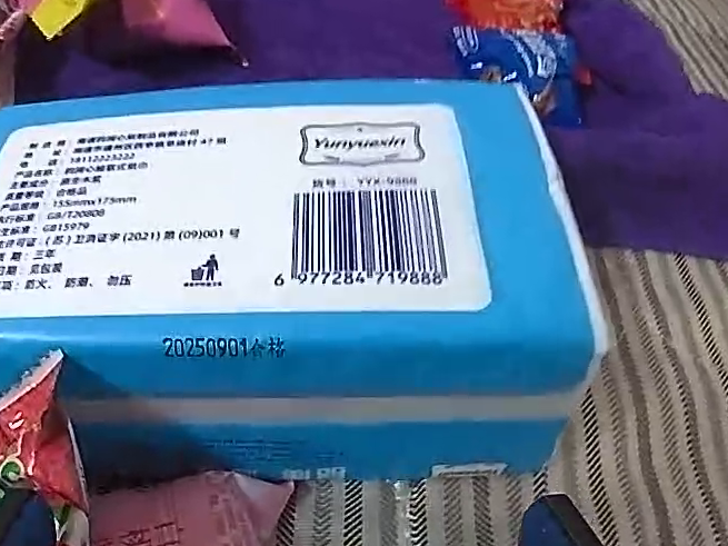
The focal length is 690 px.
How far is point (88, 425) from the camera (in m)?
0.148
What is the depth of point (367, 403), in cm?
13.5
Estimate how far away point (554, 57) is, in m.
0.232
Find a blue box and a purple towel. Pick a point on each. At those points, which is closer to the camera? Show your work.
Blue box: pixel (275, 279), depth ≈ 13.0 cm
Purple towel: pixel (664, 169), depth ≈ 18.6 cm
Comparison: 13.0 < 18.6
Closer to the camera: blue box
